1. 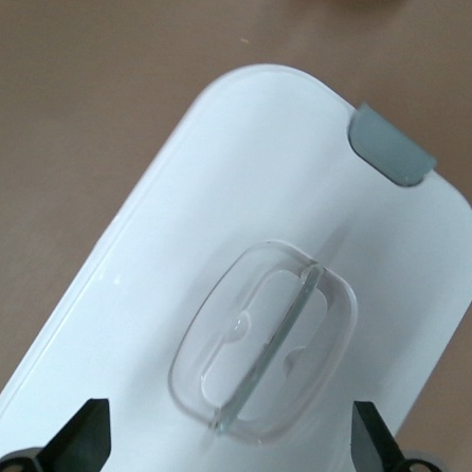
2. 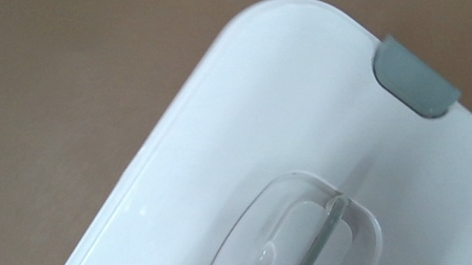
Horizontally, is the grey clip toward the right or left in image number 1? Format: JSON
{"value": "right"}
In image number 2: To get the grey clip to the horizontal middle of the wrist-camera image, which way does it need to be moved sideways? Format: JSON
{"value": "left"}
